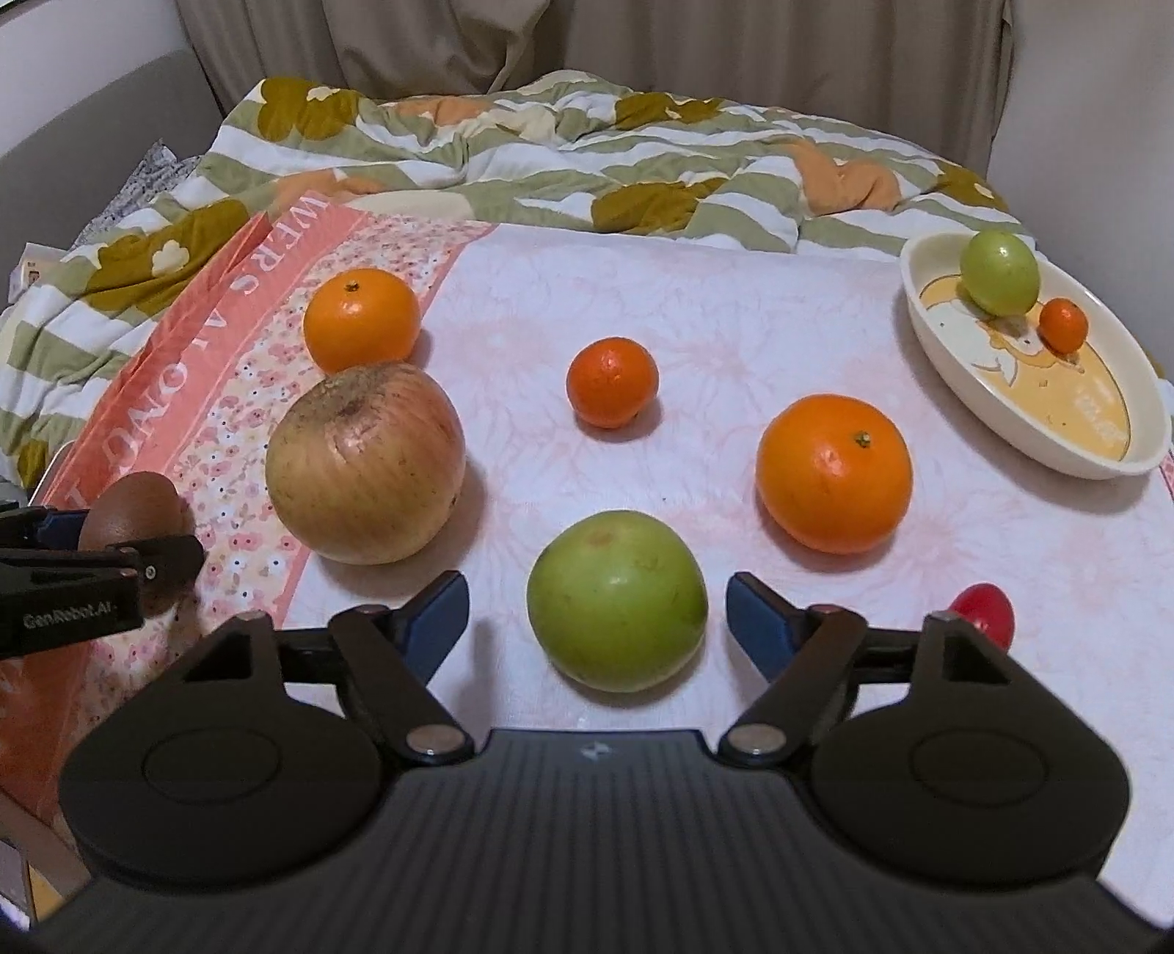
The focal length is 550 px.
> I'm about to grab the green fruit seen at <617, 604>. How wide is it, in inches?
2.0 in.
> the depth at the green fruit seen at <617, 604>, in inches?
5.5 in.
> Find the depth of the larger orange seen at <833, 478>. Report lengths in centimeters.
16.6 cm.
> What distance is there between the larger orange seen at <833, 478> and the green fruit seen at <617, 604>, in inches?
3.2 in.
